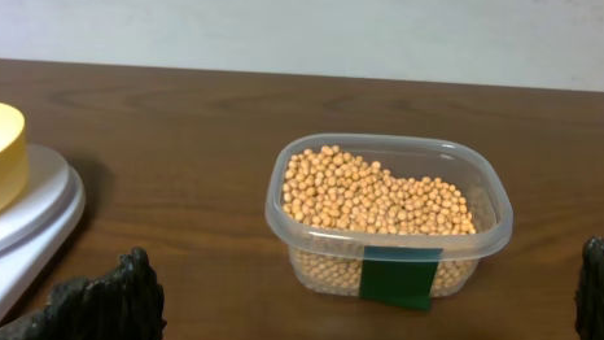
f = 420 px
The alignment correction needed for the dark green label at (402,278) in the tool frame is 2.6cm to the right and 11.9cm down.
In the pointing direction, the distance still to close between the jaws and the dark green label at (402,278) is 13.7cm.
